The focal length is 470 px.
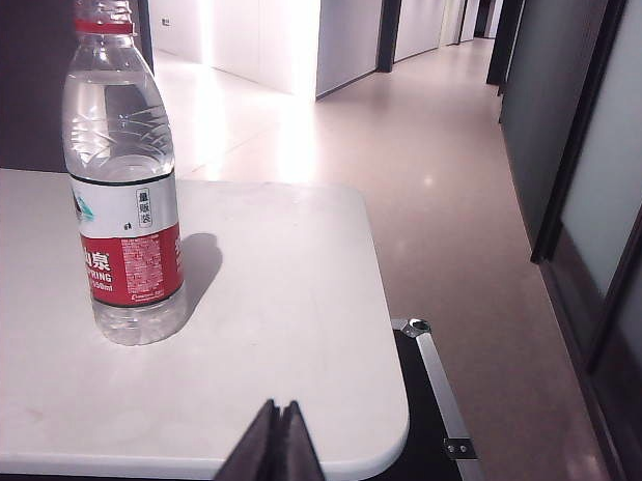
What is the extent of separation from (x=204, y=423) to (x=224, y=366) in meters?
0.050

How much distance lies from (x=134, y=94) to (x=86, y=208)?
0.253ft

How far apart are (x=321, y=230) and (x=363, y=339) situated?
0.199 meters

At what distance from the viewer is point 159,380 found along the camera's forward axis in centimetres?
31.9

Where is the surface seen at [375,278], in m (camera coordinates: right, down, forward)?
(0.053, 0.037, 0.455)

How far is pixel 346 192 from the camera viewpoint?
2.173 ft

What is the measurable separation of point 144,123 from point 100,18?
61mm

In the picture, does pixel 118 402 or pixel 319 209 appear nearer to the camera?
pixel 118 402

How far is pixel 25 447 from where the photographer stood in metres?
0.267

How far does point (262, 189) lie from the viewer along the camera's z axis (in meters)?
0.650

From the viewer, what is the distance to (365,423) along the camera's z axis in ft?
0.971

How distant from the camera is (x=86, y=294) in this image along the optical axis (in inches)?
15.83

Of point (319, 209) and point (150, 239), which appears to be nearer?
point (150, 239)

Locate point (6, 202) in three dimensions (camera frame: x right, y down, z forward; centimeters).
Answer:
(-36.7, -4.4, 56.0)

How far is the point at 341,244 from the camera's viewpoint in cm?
51.8

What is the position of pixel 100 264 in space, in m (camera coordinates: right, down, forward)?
(-0.145, 0.016, 0.314)

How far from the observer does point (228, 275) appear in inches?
17.52

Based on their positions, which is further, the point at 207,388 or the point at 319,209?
the point at 319,209

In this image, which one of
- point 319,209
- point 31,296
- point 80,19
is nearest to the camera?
point 80,19

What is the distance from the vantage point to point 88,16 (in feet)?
0.879

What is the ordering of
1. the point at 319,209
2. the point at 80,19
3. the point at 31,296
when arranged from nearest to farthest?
the point at 80,19 < the point at 31,296 < the point at 319,209

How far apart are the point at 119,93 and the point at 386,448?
260 mm

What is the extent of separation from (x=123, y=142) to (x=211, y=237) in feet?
0.773
